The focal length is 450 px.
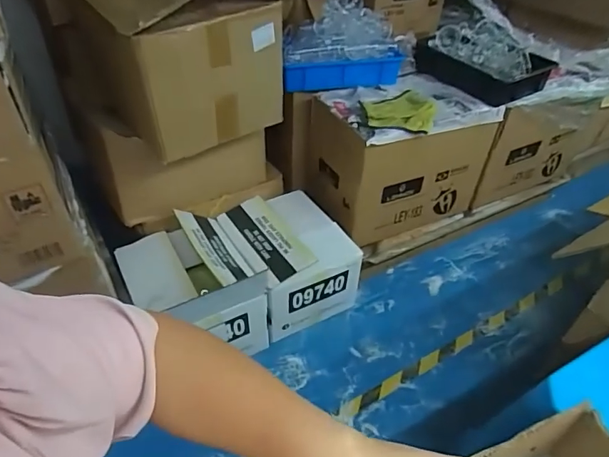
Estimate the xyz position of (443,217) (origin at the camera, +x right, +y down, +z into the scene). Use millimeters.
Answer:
(525, -39, 1734)

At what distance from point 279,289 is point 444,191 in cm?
72.8

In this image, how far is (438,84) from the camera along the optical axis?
65.00 inches

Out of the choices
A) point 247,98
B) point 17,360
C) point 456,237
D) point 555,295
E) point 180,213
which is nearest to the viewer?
point 17,360

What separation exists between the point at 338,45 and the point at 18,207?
3.642 feet

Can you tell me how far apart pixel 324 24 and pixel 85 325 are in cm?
140.5

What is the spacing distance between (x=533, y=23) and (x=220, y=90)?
69.09 inches

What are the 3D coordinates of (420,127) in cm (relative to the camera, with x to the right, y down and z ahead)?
(34.4, -29.8, 138.7)

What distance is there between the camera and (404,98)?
59.01 inches

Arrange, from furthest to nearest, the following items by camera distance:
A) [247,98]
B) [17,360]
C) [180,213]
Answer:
[180,213] > [247,98] > [17,360]

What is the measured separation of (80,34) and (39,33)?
0.754 ft

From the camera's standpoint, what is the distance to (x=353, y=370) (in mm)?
1354

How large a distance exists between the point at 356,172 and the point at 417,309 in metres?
0.53

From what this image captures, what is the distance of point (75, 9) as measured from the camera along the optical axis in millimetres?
1221

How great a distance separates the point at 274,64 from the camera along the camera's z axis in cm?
116.3

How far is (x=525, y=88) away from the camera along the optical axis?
1627mm

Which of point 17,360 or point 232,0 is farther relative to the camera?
point 232,0

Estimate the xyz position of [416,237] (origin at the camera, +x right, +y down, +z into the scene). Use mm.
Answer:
(408, 35, 1679)

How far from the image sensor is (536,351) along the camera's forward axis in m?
1.42

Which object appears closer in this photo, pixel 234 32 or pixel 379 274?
pixel 234 32

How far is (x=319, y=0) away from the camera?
174.9 cm

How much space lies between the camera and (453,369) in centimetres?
137.7

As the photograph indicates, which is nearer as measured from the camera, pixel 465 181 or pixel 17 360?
pixel 17 360
